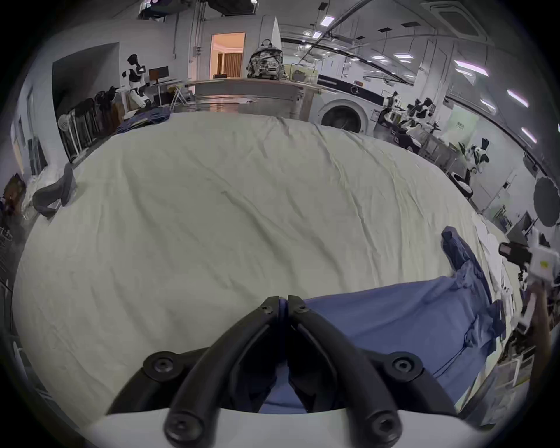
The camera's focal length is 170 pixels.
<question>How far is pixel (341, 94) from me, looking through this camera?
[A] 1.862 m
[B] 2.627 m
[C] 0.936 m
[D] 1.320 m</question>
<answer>C</answer>
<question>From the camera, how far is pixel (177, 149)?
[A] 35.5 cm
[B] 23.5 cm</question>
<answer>A</answer>
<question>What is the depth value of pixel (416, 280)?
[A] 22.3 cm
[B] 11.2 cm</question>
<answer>A</answer>
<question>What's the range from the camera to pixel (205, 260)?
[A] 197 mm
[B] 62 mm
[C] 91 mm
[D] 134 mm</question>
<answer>A</answer>
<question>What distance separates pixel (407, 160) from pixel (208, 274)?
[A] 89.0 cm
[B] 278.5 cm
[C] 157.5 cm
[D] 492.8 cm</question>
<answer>A</answer>
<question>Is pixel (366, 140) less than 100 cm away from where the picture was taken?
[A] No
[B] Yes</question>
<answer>B</answer>
